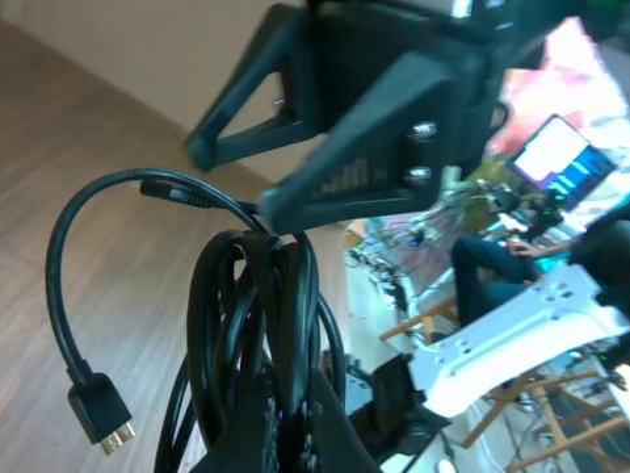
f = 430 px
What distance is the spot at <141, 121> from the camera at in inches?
Close to 31.0 inches.
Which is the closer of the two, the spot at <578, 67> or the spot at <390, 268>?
The spot at <578, 67> is nearer the lens.
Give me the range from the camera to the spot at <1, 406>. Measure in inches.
The camera is 13.9 inches from the spot at <1, 406>.
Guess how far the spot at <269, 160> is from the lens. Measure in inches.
Roughly 35.6 inches.
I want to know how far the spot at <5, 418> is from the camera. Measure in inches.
Maybe 13.8 inches.
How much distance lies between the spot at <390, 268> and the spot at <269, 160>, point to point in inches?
That's roughly 81.7 inches.
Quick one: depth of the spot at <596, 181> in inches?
I'd estimate 90.7 inches.
